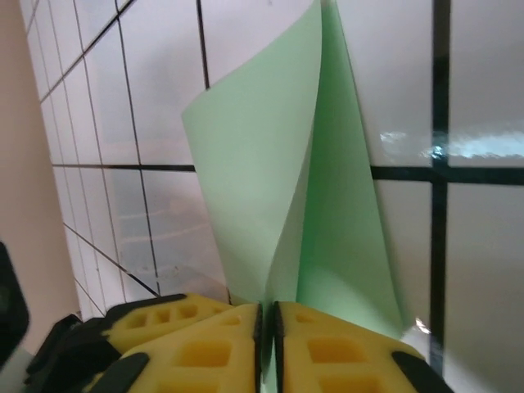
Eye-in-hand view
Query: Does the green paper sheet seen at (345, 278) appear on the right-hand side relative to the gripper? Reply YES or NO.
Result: YES
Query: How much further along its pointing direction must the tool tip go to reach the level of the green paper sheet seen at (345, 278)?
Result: about 0.6 inches
